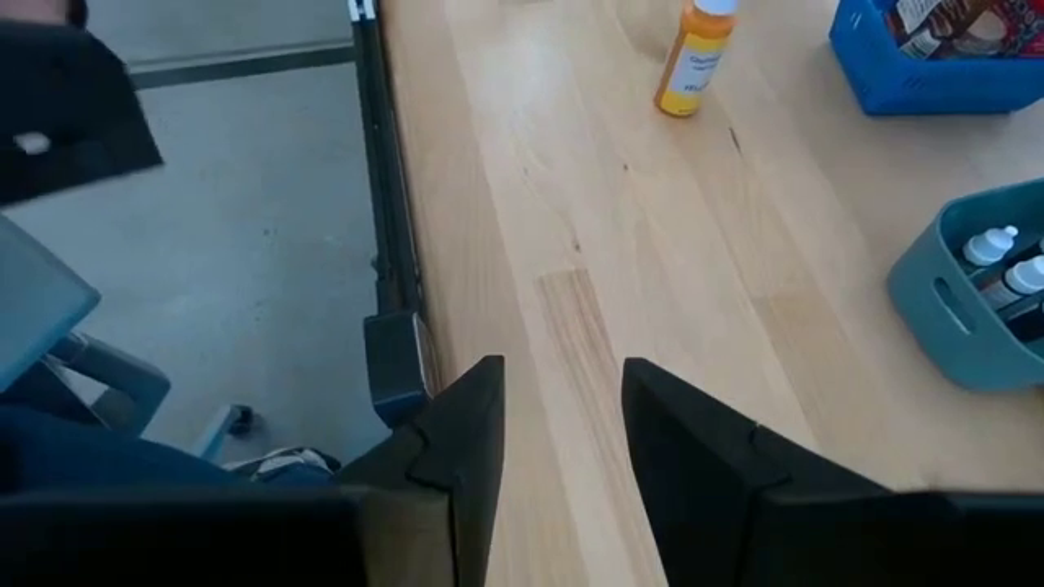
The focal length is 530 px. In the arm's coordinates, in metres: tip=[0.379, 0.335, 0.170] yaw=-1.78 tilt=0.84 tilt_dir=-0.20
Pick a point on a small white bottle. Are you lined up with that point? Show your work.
Small white bottle: pixel (1020, 282)
Where the gripper would land, going straight down: (542, 493)
Gap right in the image ≈ 0.274 m
Gap up in the image ≈ 0.111 m
Image right, in the arm's axes = (cos(yaw), sin(yaw)) = (cos(-1.78), sin(-1.78)) = (-0.208, -0.978)
Image up, in the arm's axes = (-sin(yaw), cos(yaw)) = (0.978, -0.208)
Move = gap right × image right + gap up × image up = 0.274 × (-0.208, -0.978) + 0.111 × (0.978, -0.208) = (0.052, -0.291) m
New position = tip + move = (0.379, 0.335) + (0.052, -0.291) = (0.431, 0.044) m
Distance to move = √(0.052² + (-0.291)²) = 0.296 m
Lined up (within 0.02 m)? 0.296 ≥ 0.02, so no
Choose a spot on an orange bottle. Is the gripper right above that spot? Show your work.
Orange bottle: pixel (705, 31)
Where the gripper would land, going straight down: (542, 493)
Gap right in the image ≈ 0.104 m
Gap up in the image ≈ 0.264 m
Image right, in the arm's axes = (cos(yaw), sin(yaw)) = (cos(-1.78), sin(-1.78)) = (-0.208, -0.978)
Image up, in the arm's axes = (-sin(yaw), cos(yaw)) = (0.978, -0.208)
Move = gap right × image right + gap up × image up = 0.104 × (-0.208, -0.978) + 0.264 × (0.978, -0.208) = (0.237, -0.157) m
New position = tip + move = (0.379, 0.335) + (0.237, -0.157) = (0.616, 0.178) m
Distance to move = √(0.237² + (-0.157)²) = 0.284 m
Lined up (within 0.02 m)? 0.284 ≥ 0.02, so no
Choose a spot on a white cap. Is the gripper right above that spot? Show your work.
White cap: pixel (987, 245)
Where the gripper would land, going straight down: (542, 493)
Gap right in the image ≈ 0.257 m
Gap up in the image ≈ 0.130 m
Image right, in the arm's axes = (cos(yaw), sin(yaw)) = (cos(-1.78), sin(-1.78)) = (-0.208, -0.978)
Image up, in the arm's axes = (-sin(yaw), cos(yaw)) = (0.978, -0.208)
Move = gap right × image right + gap up × image up = 0.257 × (-0.208, -0.978) + 0.130 × (0.978, -0.208) = (0.074, -0.278) m
New position = tip + move = (0.379, 0.335) + (0.074, -0.278) = (0.453, 0.057) m
Distance to move = √(0.074² + (-0.278)²) = 0.288 m
Lined up (within 0.02 m)? 0.288 ≥ 0.02, so no
